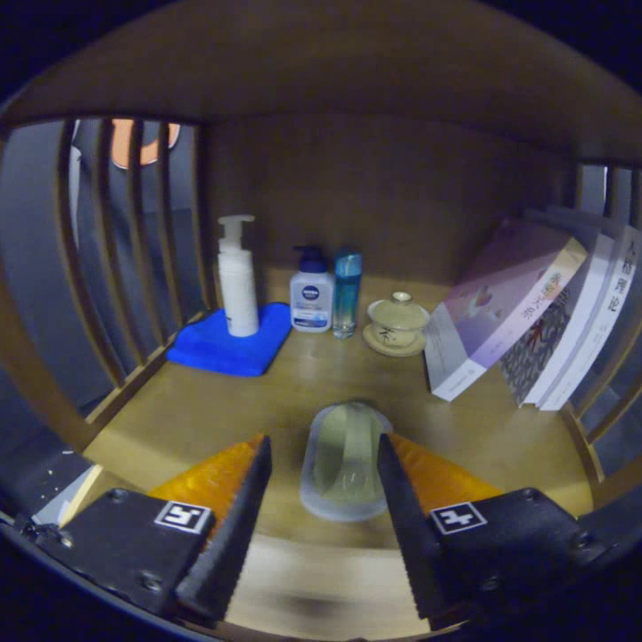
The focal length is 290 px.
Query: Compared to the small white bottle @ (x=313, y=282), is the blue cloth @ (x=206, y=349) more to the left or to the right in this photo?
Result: Left.
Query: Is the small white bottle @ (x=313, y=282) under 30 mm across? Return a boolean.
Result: False
